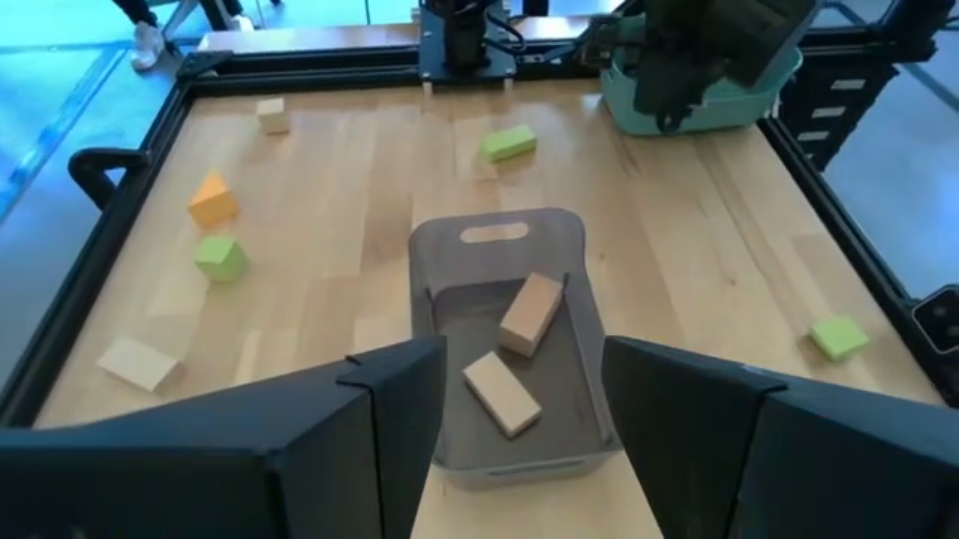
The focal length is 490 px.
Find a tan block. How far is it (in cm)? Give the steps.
Position in the image: (507, 402)
Endpoints: (477, 361), (527, 426)
Size in pixels = sqrt((527 - 477)^2 + (426 - 361)^2) = 82 px
Physical size: about 6.3 cm
Depth = focal length * physical size / size in pixels = 490 * 6.3 / 82 = 37.6 cm
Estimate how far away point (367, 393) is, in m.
0.061
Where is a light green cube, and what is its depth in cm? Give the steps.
Position in the image: (507, 142)
Endpoints: (482, 151), (533, 134)
Size in pixels = sqrt((533 - 482)^2 + (151 - 134)^2) = 54 px
Physical size: about 6.4 cm
Depth = focal length * physical size / size in pixels = 490 * 6.4 / 54 = 58.1 cm
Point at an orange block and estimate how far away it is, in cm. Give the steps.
Position in the image: (215, 207)
Endpoints: (191, 215), (228, 190)
Size in pixels = sqrt((228 - 191)^2 + (215 - 190)^2) = 45 px
Physical size: about 4.5 cm
Depth = focal length * physical size / size in pixels = 490 * 4.5 / 45 = 49.0 cm
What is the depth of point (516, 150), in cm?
56.3
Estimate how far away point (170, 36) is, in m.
2.550
